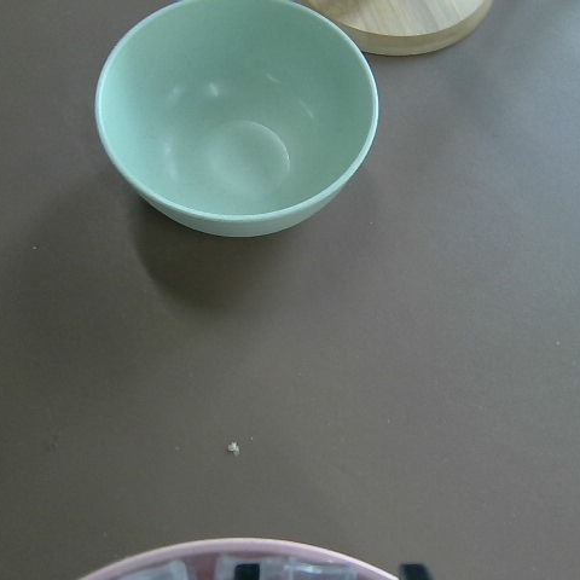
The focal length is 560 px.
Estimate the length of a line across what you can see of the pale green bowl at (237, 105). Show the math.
True span: about 13.0 cm
Edges: (97, 117), (377, 117)
Apparent span = 377 - 97 = 280 px
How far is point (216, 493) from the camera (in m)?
0.256
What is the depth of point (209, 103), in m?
0.311
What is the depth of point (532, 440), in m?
0.271
